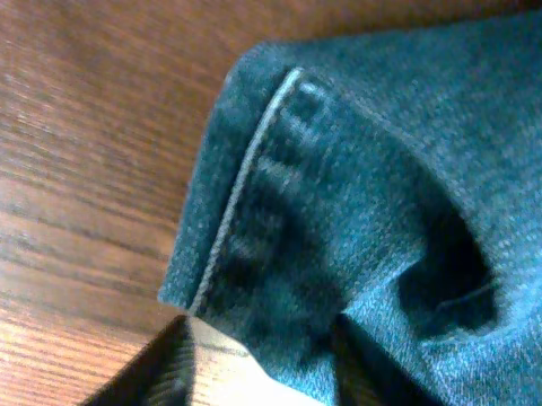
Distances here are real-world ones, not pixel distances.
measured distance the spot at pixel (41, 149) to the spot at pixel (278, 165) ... 53 millimeters
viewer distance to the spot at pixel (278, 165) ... 84 millimeters
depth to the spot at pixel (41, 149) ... 80 millimeters
